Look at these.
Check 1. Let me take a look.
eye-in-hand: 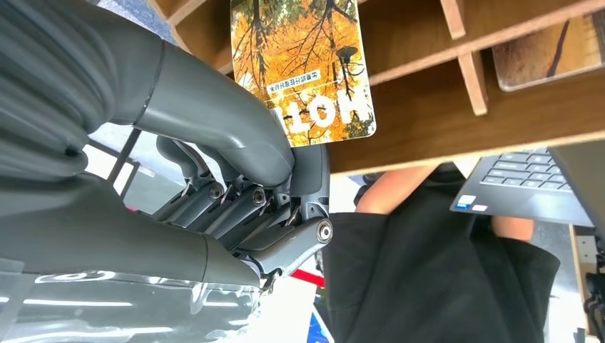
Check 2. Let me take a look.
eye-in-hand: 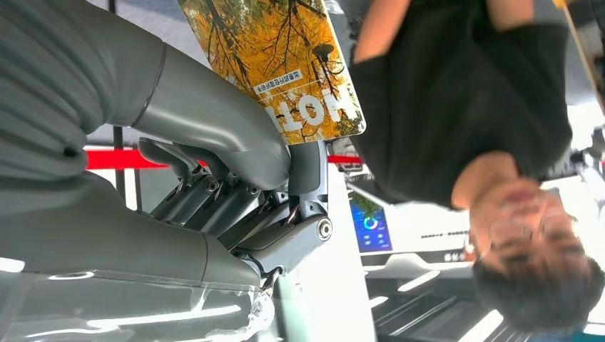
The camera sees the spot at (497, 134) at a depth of 23.7 in.
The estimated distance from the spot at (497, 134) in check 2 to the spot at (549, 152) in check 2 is 4.4 in.
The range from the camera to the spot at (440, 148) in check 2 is 24.8 in.
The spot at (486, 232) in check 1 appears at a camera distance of 26.7 in.
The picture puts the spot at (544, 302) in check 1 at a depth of 24.1 in.
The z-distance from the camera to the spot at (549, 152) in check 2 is 23.8 in.
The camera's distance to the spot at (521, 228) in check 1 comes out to 25.9 in.
